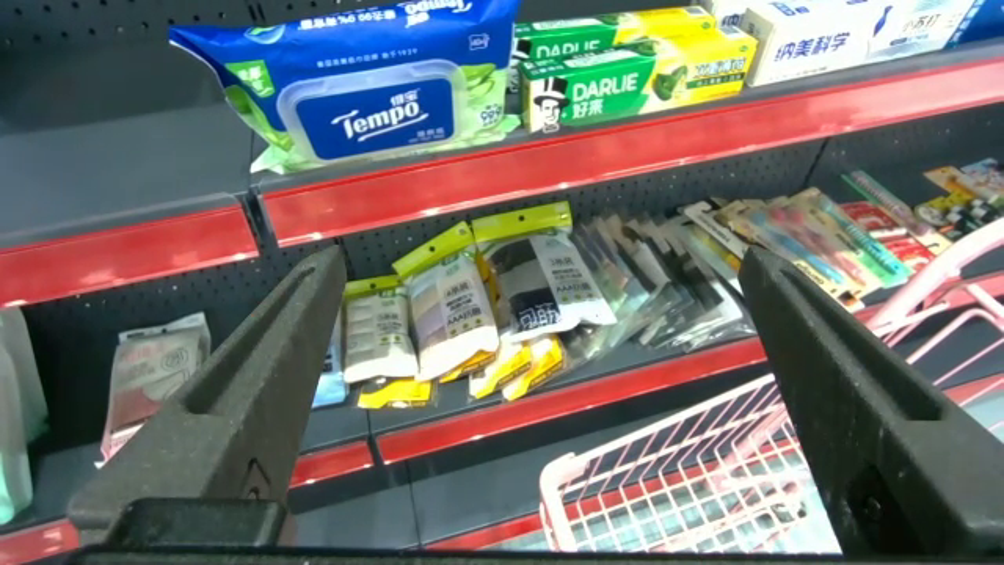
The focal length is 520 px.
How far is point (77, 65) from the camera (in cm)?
48.0
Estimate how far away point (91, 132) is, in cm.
41.0
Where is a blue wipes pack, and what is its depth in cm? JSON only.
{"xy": [371, 80], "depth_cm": 28.8}
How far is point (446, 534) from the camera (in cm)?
93.7
